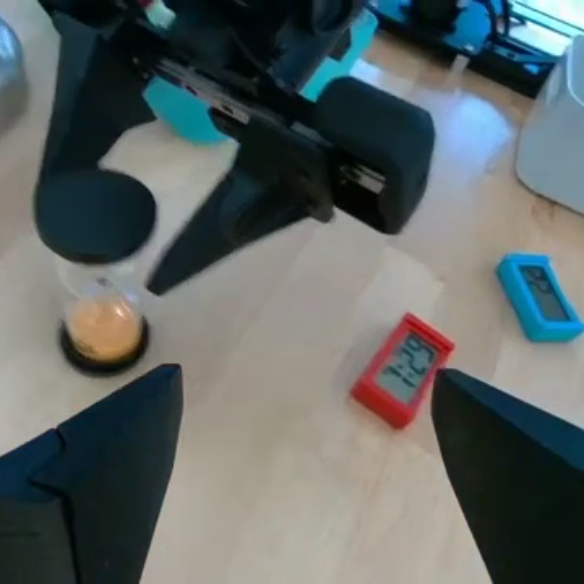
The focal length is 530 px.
I need to center on the teal timer at (x=549, y=318). Shift left or right?

Right.

How far are the gripper fingertips from the red clock? No need to be exact.

Roughly 7 in.

How far forward along the tool axis does the black round cap at (x=94, y=203) sit relative to the gripper's fingertips? No need to be exact.

Roughly 4 in.

How much should the claw move across and up or down to aim at the black round cap at (x=94, y=203)? No need to be exact.

3 in to the left, then 1 in up.

how far do I still have to push forward to be even with the teal timer at (x=549, y=318)
No need to be exact.

Roughly 9 in.

